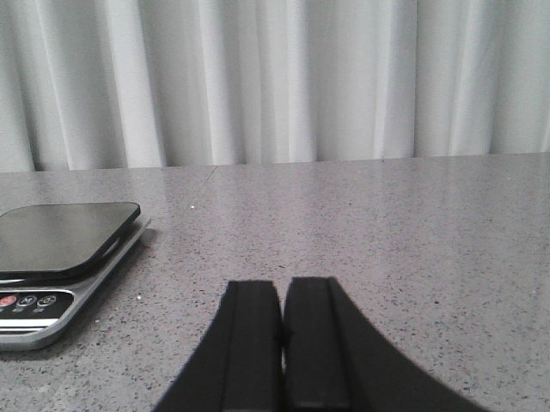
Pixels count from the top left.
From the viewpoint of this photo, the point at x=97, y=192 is 0.602 m away.
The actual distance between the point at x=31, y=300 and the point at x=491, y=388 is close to 0.302 m.
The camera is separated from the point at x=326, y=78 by 0.693 m.
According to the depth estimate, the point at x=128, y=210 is 0.423 m from the camera.
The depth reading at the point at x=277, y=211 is 0.507 m.
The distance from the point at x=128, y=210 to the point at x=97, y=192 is 0.208 m.
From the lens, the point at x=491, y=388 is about 0.240 m away.
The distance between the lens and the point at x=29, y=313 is 0.289 m.
